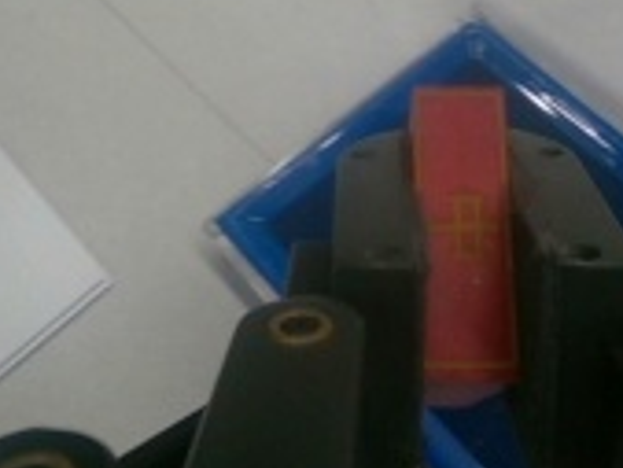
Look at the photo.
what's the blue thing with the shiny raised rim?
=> a tray
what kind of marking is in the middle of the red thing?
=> a yellow character-like symbol
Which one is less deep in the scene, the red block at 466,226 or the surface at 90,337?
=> The red block at 466,226
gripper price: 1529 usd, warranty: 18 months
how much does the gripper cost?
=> 1529 usd
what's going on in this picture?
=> a dark gripper is holding a red block with yellow markings over a blue tray on a pale surface.
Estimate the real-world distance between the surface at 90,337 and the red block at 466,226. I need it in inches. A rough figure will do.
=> 5 inches
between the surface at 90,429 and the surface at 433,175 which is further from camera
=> The surface at 90,429
